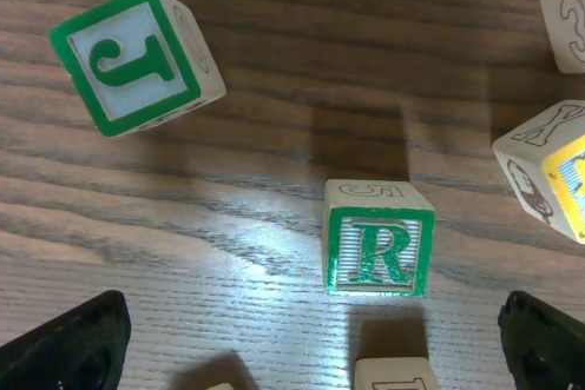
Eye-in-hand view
**The block seen at (583, 160), left or right of the fingertips, and how much? A rough figure will do. Tell me briefly.**
From here, 7 centimetres to the right.

**the move, not forward, that aims the claw at the cube seen at (378, 229)? A rough figure will do. Answer in a sentence.**
Shift it 2 centimetres to the right and 1 centimetre up.

**How much approach distance remains between the fingertips and the cube seen at (378, 229)? A rough figure will do. Tell me briefly.**
The cube seen at (378, 229): 2 centimetres.

**Vertical misalignment, gripper frame, to the block seen at (583, 160): how much and which way? A rough figure will do. Tell me briefly.**
Target offset 3 centimetres up.

